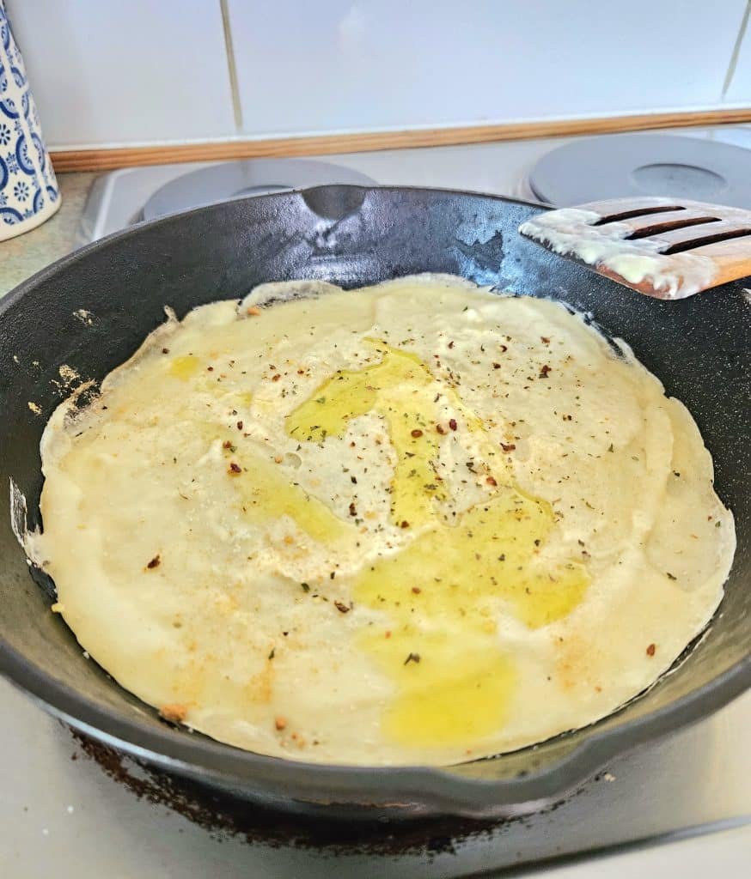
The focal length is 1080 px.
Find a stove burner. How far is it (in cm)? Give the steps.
Position in the image: (245, 184)
Edge pixels: (144, 205), (371, 178)
Apparent span = √((371 − 144)² + (205 − 178)²) = 229 px
Real span ≈ 13.2 cm
Distance = focal length × real span / apparent span = 1080 × 13.2 / 229 = 62.3 cm
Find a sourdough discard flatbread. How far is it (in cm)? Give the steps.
Position in the image: (382, 524)
Edge pixels: (45, 514), (730, 530)
Apparent span = √((730 − 45)² + (530 − 514)²) = 685 px
Real span ≈ 27.8 cm
Distance = focal length × real span / apparent span = 1080 × 27.8 / 685 = 43.8 cm
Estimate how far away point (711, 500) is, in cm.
45.2
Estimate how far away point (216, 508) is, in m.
0.441
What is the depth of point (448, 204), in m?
0.528
